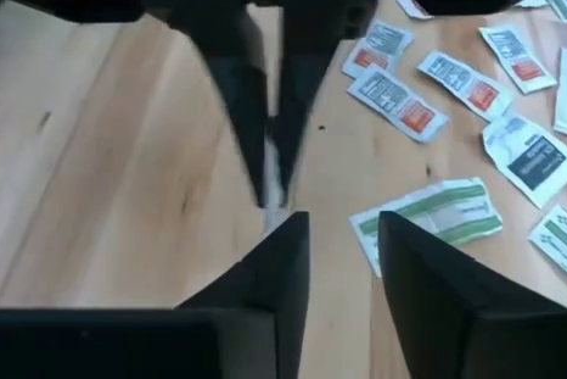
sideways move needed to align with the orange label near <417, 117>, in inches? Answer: Around 2.3in to the right.
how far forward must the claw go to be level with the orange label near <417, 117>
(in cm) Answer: The orange label near <417, 117> is 14.9cm ahead.
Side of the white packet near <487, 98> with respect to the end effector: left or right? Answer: I'd say right.
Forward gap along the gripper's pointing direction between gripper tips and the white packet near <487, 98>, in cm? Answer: Approx. 17.0cm.
